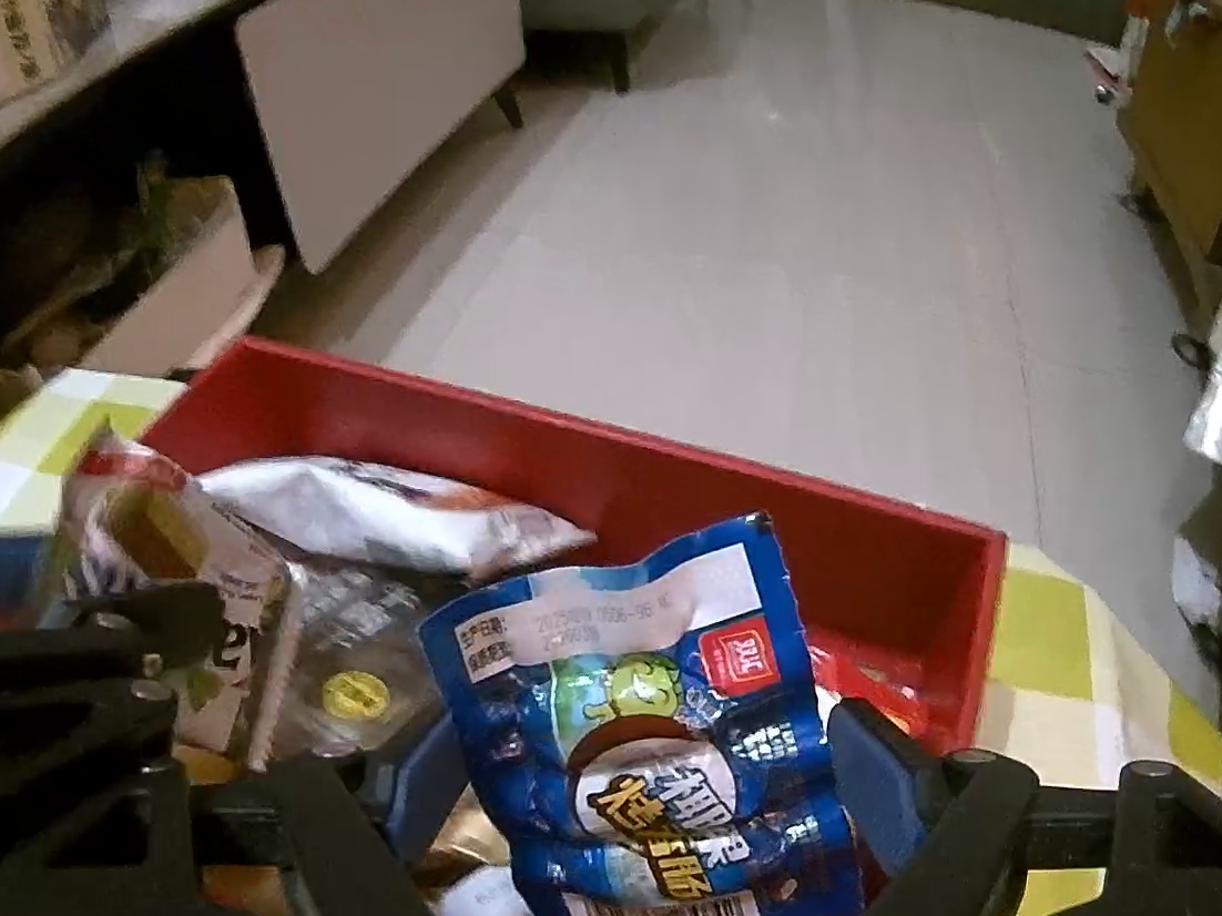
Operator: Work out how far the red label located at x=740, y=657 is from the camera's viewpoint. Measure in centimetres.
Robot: 13.1
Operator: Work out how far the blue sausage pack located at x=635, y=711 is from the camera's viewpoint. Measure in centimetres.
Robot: 13.1
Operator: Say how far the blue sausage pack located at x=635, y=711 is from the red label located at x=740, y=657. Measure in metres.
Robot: 0.019
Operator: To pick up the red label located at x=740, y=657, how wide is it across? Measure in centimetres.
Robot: 1.1
